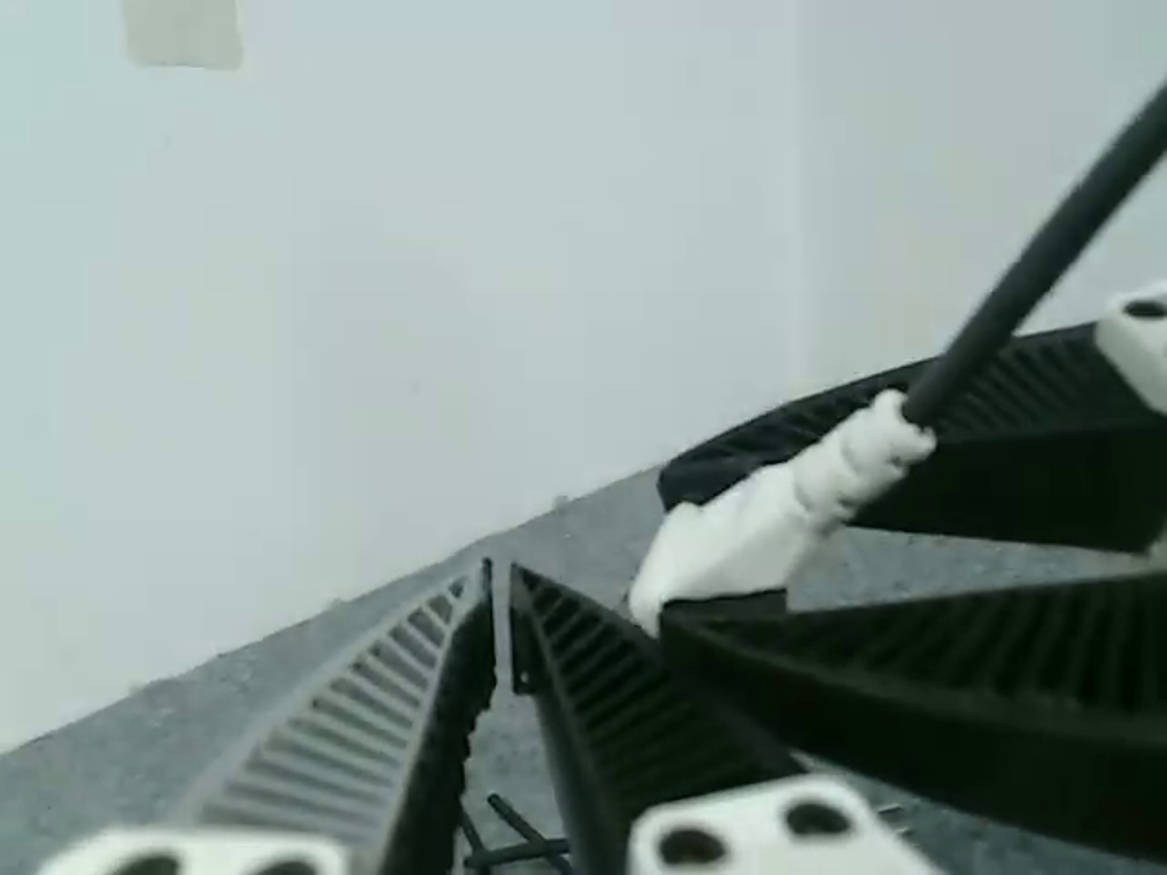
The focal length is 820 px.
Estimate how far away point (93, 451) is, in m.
0.44
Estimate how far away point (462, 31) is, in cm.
52.8
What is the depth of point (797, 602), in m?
0.49
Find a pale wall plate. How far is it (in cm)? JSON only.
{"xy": [185, 30], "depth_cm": 42.9}
